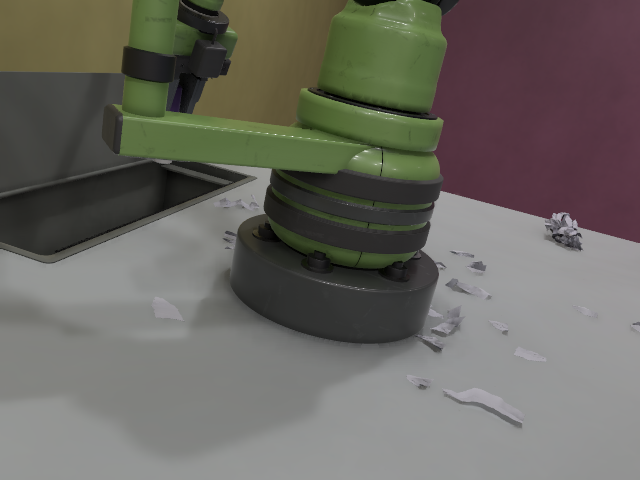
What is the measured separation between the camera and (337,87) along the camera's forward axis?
44.3 cm

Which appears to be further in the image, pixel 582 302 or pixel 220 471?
pixel 582 302

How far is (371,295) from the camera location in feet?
1.446

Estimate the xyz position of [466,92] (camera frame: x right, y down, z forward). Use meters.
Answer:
(0.563, -0.567, 2.291)

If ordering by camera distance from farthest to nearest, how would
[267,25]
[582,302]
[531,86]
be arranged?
[531,86], [267,25], [582,302]

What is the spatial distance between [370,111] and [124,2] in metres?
0.648

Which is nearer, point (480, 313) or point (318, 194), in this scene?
point (318, 194)

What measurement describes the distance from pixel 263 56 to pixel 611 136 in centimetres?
140.1

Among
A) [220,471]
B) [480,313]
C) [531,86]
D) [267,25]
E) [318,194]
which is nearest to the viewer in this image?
[220,471]

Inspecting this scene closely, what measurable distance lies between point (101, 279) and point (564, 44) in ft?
6.973

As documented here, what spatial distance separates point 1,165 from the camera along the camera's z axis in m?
0.586

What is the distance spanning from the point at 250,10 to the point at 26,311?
1.104 m

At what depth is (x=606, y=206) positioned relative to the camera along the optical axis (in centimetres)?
225.4

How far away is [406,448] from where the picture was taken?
13.57 inches

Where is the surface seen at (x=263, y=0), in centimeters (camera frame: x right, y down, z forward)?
(-13.3, -56.2, 139.8)

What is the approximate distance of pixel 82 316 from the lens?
0.408m

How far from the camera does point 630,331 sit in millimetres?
601

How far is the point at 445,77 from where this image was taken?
2.298 meters

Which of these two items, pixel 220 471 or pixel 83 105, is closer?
pixel 220 471

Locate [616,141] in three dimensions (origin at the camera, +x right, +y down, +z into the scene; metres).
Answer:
(1.089, -0.362, 2.189)

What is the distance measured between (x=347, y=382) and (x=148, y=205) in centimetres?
57.6

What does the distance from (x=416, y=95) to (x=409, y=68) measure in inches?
0.83

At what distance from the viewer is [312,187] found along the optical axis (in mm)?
445
